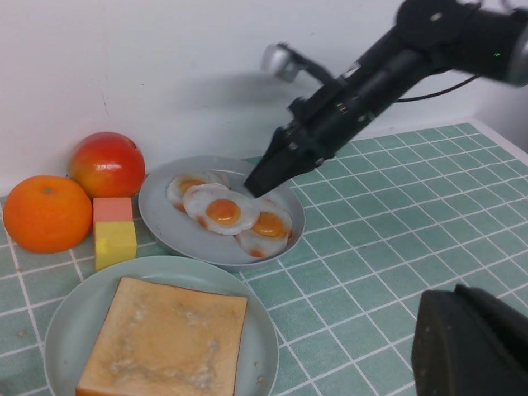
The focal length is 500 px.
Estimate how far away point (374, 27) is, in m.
0.68
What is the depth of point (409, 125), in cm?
88.9
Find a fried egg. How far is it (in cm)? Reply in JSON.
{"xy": [224, 212], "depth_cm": 57.0}
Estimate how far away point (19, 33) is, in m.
0.46
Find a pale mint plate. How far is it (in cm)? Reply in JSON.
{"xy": [78, 318], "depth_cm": 43.6}
